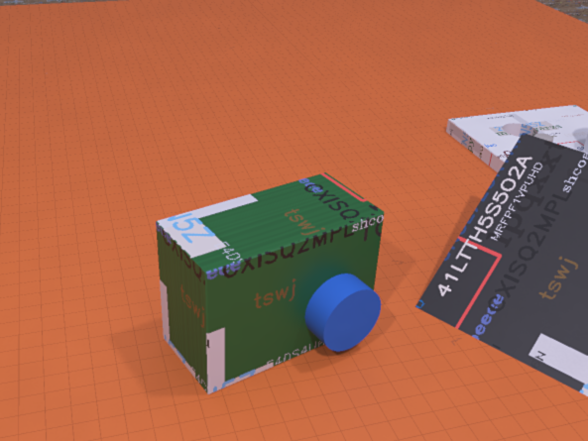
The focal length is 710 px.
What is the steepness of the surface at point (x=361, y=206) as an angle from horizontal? 0 degrees
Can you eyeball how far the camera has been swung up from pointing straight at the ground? 59 degrees
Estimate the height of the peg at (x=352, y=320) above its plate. 1.2 cm
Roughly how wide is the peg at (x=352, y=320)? 2.7 cm
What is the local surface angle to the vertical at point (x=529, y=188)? 51 degrees
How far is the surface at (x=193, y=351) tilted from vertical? 0 degrees
